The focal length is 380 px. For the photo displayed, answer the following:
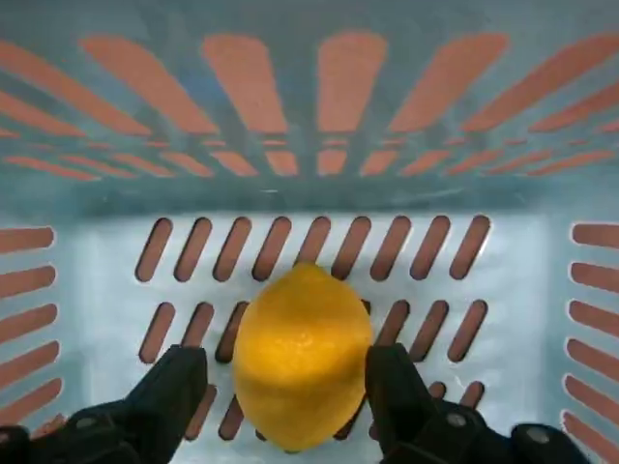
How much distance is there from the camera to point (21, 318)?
0.169 meters

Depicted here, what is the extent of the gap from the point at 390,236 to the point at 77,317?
175 mm

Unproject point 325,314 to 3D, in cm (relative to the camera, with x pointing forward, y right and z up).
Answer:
(15.6, 0.5, -3.3)

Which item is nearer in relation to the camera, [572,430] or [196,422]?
[572,430]

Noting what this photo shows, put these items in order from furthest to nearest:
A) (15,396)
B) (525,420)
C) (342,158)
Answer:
1. (525,420)
2. (15,396)
3. (342,158)

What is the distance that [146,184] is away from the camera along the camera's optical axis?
7.73 inches

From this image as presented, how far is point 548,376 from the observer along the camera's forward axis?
0.655ft

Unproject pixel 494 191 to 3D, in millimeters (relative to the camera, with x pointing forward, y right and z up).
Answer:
(201, 98, 24)

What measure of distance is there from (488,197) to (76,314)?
0.757 ft

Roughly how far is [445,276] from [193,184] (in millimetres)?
145

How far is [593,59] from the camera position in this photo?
0.066 metres

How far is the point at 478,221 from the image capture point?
204 millimetres

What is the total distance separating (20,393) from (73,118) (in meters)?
0.146

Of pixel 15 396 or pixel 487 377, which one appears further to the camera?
pixel 487 377

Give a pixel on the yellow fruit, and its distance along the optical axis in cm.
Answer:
(302, 359), 14.9 cm

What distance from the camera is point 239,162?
0.151 m

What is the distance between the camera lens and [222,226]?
0.676 ft

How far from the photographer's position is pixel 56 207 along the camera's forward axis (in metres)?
0.184

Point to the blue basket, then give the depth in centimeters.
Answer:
(107, 280), 20.6 centimeters
